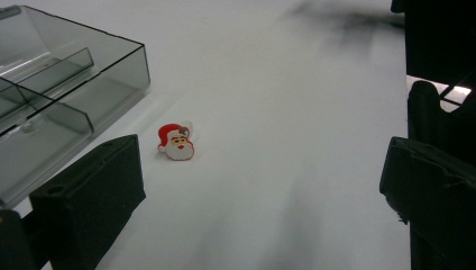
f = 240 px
The small Santa charm is roughly 0.018 m across.
